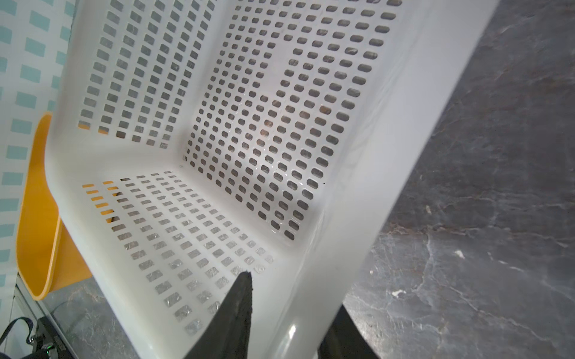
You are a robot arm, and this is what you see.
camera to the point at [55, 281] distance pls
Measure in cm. approx. 27.1cm
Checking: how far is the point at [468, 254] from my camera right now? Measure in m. approx. 0.128m
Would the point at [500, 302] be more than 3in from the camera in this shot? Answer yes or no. yes
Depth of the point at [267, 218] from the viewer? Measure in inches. approx. 7.4in
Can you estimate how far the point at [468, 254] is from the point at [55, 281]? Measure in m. approx. 0.456m
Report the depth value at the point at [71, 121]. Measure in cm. approx. 17.6cm
